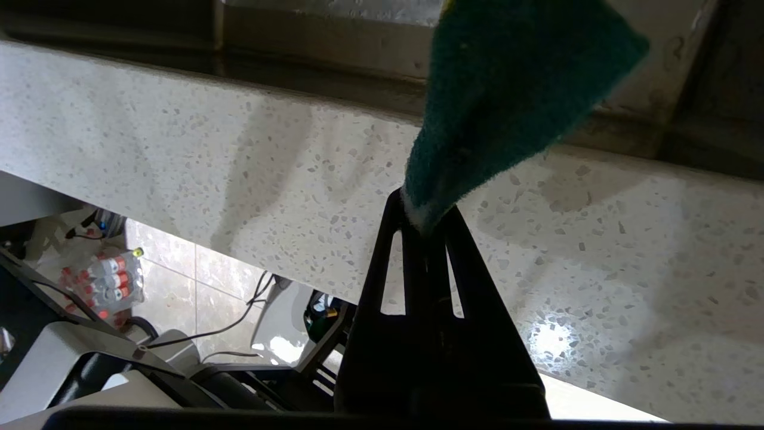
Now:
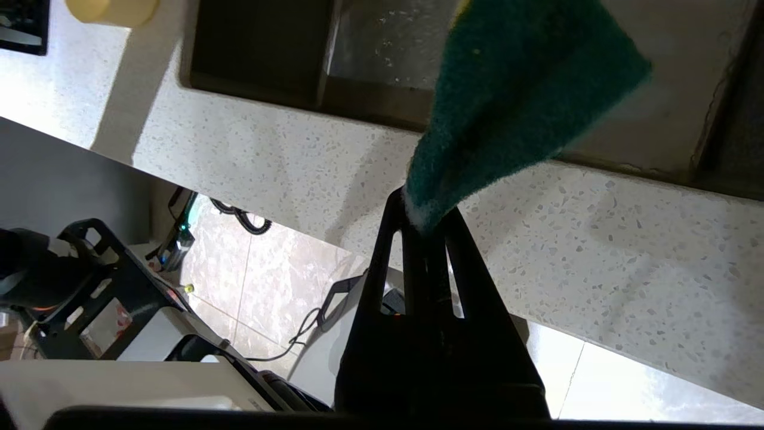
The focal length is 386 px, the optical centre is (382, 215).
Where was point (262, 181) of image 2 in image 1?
[121, 172]
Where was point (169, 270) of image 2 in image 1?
[111, 236]
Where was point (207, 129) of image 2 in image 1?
[33, 100]
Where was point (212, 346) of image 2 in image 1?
[121, 360]
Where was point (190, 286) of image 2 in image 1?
[138, 250]
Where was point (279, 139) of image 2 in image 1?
[128, 113]
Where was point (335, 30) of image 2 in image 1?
out of view
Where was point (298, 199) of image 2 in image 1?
[169, 196]
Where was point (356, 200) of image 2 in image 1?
[240, 196]
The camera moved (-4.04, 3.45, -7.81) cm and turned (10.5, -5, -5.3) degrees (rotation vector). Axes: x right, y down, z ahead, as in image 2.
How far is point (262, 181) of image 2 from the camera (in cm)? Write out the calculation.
Same point in image 1: (121, 172)
Lens distortion: small
Corrected for the turn = (121, 172) rotated by (-10.5, 5, 5.3) degrees = (171, 222)
Disparity in x = 171 - 262 = -91 px
Pixels from centre = 171 - 382 = -211 px
Depth = (focal length * move right - pixels from centre * move ahead) / disparity = (386 * (-4.04) - (-211) * (-7.81)) / (-91) = (-1559.44 - 1647.91) / (-91) = -3207.35 / (-91) = 35.2 cm
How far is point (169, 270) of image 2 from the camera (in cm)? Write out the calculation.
Same point in image 1: (111, 236)
Lens distortion: small
Corrected for the turn = (111, 236) rotated by (-10.5, 5, 5.3) degrees = (150, 282)
Disparity in x = 150 - 169 = -19 px
Pixels from centre = 150 - 382 = -232 px
Depth = (focal length * move right - pixels from centre * move ahead) / disparity = (386 * (-4.04) - (-232) * (-7.81)) / (-19) = (-1559.44 - 1811.92) / (-19) = -3371.36 / (-19) = 177.4 cm
